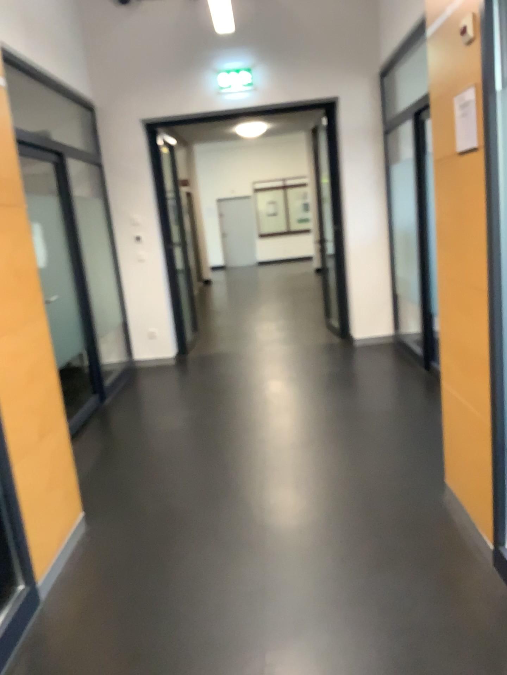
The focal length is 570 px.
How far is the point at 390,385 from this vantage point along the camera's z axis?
4.45 m

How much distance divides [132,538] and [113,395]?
7.69 ft

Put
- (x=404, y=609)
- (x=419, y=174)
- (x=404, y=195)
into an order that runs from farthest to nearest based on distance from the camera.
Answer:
1. (x=404, y=195)
2. (x=419, y=174)
3. (x=404, y=609)

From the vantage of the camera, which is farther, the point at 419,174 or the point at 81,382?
the point at 81,382

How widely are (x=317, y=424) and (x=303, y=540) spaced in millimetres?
1377

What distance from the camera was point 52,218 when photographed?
4.30 m

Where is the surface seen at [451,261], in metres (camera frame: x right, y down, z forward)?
(0.80, -0.30, 2.31)

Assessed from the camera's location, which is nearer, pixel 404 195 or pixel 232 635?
pixel 232 635

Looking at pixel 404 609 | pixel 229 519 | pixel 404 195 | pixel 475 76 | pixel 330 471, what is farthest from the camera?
pixel 404 195

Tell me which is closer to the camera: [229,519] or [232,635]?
[232,635]

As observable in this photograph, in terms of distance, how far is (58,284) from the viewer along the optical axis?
172 inches

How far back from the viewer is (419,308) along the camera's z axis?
4.68m

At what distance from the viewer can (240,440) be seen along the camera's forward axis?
3.73m

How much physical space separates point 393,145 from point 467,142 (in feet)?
9.84

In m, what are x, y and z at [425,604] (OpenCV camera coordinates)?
(0.61, 0.97, 2.06)

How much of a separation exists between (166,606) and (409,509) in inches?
47.2

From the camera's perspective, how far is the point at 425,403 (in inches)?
157

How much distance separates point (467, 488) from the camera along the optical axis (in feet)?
7.89

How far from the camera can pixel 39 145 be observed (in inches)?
159

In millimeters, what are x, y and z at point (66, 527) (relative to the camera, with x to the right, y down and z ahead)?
(-868, 885, 2633)

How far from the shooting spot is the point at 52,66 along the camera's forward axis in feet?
14.3

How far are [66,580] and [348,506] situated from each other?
4.32 ft

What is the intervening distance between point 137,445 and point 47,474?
1.34 meters
